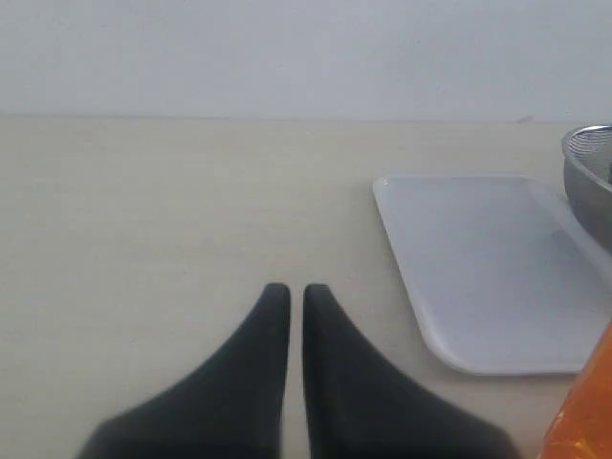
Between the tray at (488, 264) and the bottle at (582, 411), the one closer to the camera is the bottle.
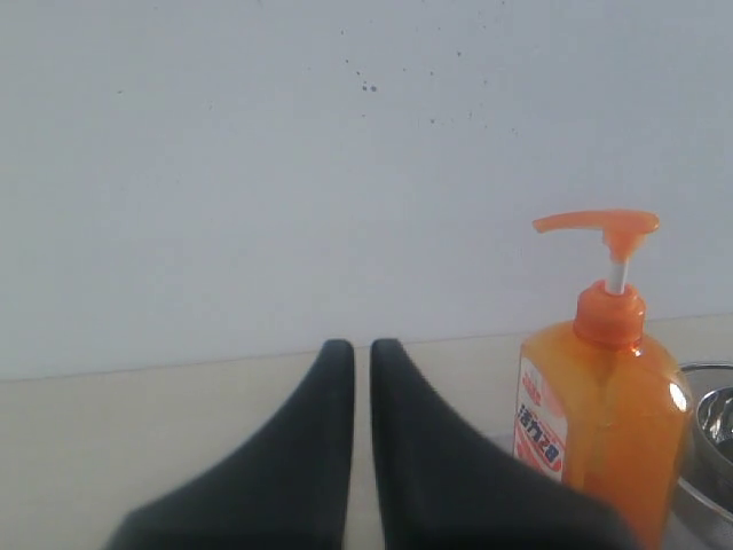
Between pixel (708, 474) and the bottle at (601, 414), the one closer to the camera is the bottle at (601, 414).
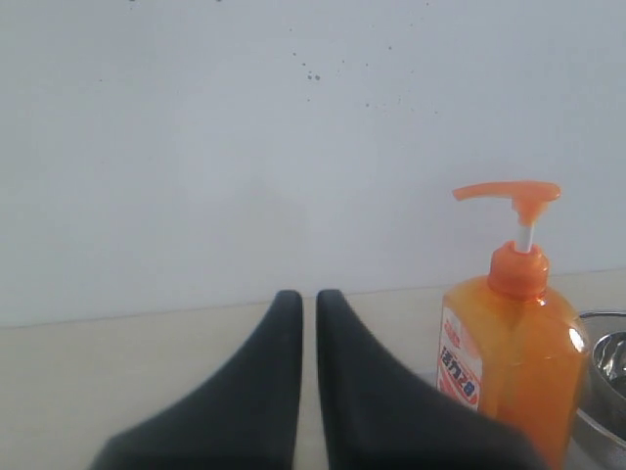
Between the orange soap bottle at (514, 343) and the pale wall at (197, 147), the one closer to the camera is the orange soap bottle.
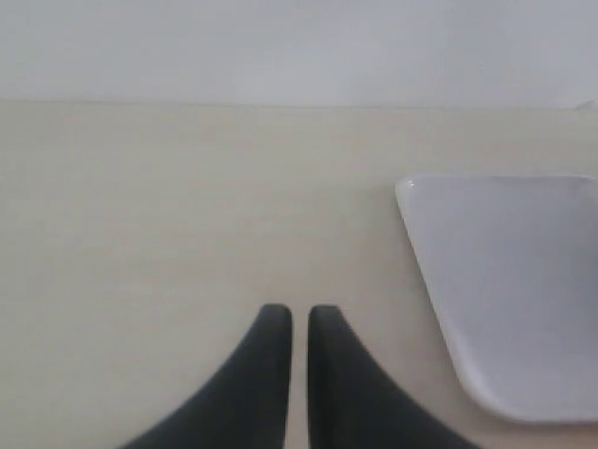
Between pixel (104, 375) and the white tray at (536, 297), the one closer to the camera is pixel (104, 375).
